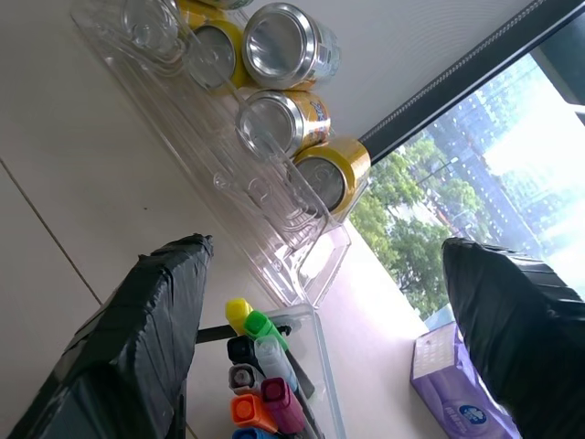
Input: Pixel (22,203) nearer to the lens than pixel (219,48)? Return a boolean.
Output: true
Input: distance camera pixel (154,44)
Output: 28.4 centimetres
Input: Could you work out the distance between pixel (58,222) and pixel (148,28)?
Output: 17.2 centimetres
